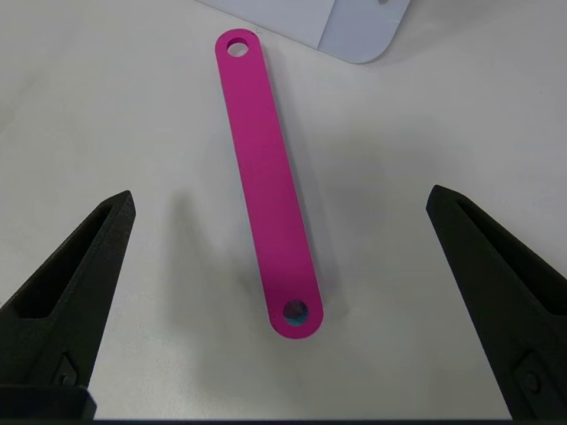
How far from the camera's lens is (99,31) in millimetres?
181

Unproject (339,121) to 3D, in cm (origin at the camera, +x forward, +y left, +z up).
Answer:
(17.1, -2.4, 4.0)

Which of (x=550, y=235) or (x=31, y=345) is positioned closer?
(x=31, y=345)

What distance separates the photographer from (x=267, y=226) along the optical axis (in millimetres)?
147

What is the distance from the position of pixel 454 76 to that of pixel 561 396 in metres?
0.141

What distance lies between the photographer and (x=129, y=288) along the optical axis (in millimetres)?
152

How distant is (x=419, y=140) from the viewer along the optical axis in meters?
0.170

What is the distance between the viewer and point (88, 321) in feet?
0.288

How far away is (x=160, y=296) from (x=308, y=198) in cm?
7.3

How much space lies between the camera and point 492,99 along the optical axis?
17.5cm

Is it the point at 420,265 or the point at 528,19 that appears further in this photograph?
the point at 528,19

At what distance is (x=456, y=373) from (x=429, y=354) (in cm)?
1.2

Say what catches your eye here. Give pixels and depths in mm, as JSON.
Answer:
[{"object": "loose pink bar", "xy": [267, 183], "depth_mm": 151}]

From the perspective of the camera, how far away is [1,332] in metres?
0.069

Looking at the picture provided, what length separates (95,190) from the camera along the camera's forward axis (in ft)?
0.530

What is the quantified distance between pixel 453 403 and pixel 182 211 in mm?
127

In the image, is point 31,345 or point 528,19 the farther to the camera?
point 528,19

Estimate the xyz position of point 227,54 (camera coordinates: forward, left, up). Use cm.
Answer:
(16.5, 2.4, 6.8)
